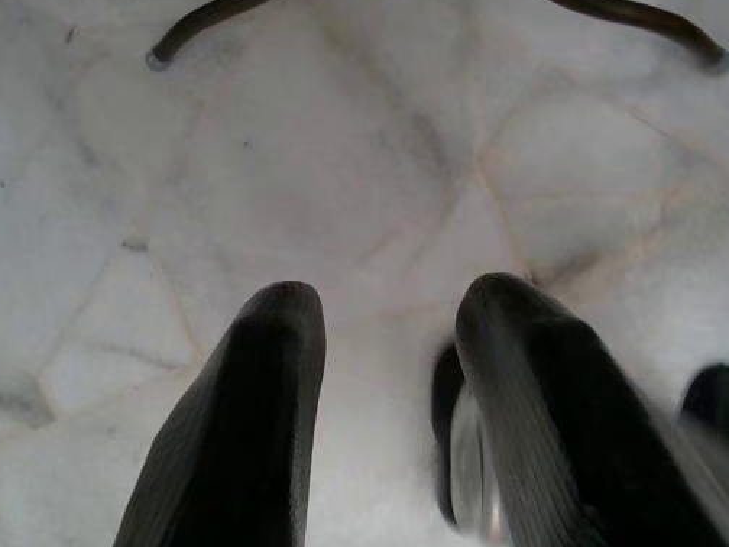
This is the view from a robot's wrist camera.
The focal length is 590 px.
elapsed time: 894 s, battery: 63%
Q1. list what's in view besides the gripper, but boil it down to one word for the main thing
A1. Floor

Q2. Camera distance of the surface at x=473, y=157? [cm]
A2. ~64.7 centimeters

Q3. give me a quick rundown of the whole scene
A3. Two dark gripper fingers point out over a pale marble-look surface with grey and tan veining. Bent brown rods come in at the top left and top right. A shiny silver and black item is partly hidden behind the right finger, and another dark shape sits at the right edge.

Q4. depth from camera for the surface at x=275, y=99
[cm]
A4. ~66.8 centimeters

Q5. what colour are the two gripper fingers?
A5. Black to dark grey

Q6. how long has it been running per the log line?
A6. 894 s

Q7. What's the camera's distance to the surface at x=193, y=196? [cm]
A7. ~67.5 centimeters

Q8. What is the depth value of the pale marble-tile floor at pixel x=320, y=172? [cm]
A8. ~66.0 centimeters

